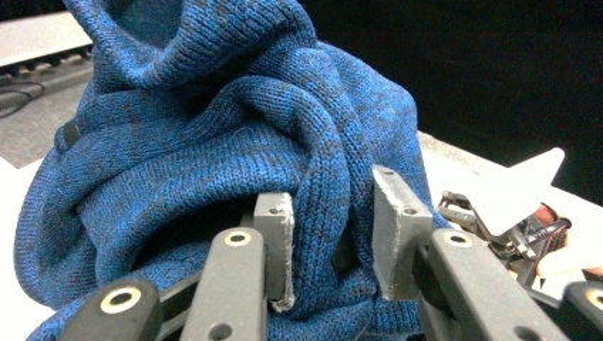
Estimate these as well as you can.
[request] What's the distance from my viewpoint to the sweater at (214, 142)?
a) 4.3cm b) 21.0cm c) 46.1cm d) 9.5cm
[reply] d
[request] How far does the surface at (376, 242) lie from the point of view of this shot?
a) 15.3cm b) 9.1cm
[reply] b
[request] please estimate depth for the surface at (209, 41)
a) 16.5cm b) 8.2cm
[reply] b
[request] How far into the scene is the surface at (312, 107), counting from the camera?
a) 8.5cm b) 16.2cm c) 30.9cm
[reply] a
